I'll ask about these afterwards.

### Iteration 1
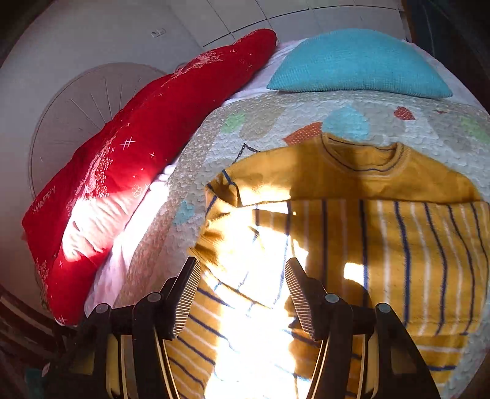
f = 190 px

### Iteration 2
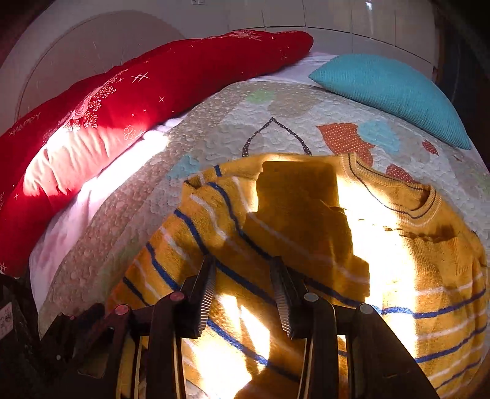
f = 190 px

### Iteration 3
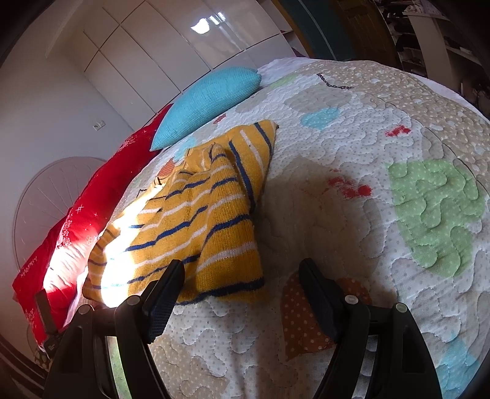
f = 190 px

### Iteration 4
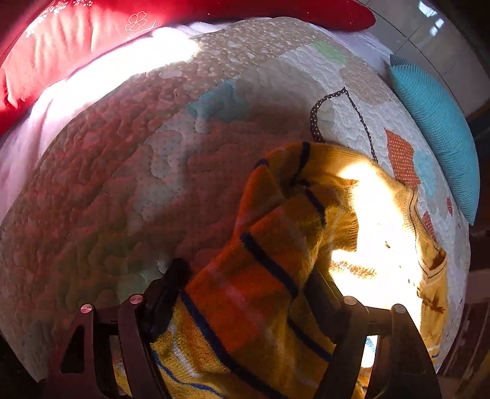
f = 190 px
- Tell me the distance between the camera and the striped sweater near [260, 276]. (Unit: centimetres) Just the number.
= 7.1
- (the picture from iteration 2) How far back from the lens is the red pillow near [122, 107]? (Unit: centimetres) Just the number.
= 27.9
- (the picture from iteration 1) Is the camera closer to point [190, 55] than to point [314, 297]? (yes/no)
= no
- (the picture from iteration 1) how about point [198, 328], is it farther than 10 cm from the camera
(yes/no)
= yes
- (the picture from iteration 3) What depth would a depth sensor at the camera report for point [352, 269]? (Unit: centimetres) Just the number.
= 8.9
